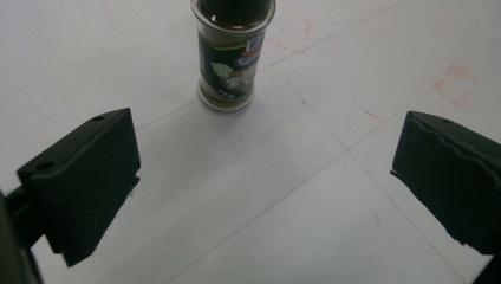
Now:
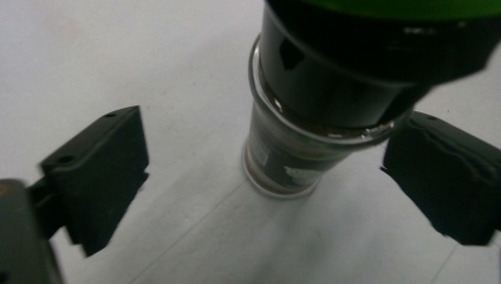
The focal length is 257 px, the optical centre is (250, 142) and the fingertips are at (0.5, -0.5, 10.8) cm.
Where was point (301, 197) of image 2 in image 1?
[243, 107]
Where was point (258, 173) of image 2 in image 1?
[204, 86]
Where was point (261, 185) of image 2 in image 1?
[206, 100]
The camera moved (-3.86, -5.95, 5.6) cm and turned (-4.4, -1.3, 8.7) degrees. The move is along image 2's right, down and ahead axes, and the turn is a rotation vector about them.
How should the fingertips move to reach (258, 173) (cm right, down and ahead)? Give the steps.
Same point in image 1: (204, 86)
Lens distortion: small
With the camera's turn undone = (204, 86) rotated by (4.4, 1.3, -8.7) degrees = (200, 73)
Shift in y = 73 - 173 = -100 px
Pixels from centre = 73 - 142 = -69 px
Depth = (focal length * move down - pixels from centre * move ahead) / shift = (257 * (-5.95) - (-69) * 5.6) / (-100) = (-1529.15 - (-386.4)) / (-100) = -1142.75 / (-100) = 11.4 cm
Right of the camera = (x - centre x) * depth / focal length = (258 - 250) * 11.4 / 257 = 0.4 cm
Down from the camera = (y - centre y) * depth / focal length = (173 - 142) * 11.4 / 257 = 1.4 cm
From the fingertips = (right, down, depth) - fingertips = (0.4, 1.4, 11.4) - (0.5, -0.5, 10.8) = (-0.1, 1.9, 0.6) cm
Would closing now pinch that exact spot? no
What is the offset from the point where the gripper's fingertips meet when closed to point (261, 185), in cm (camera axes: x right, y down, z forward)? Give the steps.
Same point in image 1: (206, 100)
Lens distortion: small
With the camera's turn undone = (206, 100) rotated by (4.4, 1.3, -8.7) degrees = (204, 87)
Shift in y = 87 - 185 = -98 px
Pixels from centre = 87 - 142 = -55 px
Depth = (focal length * move down - pixels from centre * move ahead) / shift = (257 * (-5.95) - (-55) * 5.6) / (-98) = (-1529.15 - (-308)) / (-98) = -1221.15 / (-98) = 12.5 cm
Right of the camera = (x - centre x) * depth / focal length = (261 - 250) * 12.5 / 257 = 0.5 cm
Down from the camera = (y - centre y) * depth / focal length = (185 - 142) * 12.5 / 257 = 2.1 cm
From the fingertips = (right, down, depth) - fingertips = (0.5, 2.1, 12.5) - (0.5, -0.5, 10.8) = (0.0, 2.6, 1.7) cm
Would closing now pinch that exact spot? no
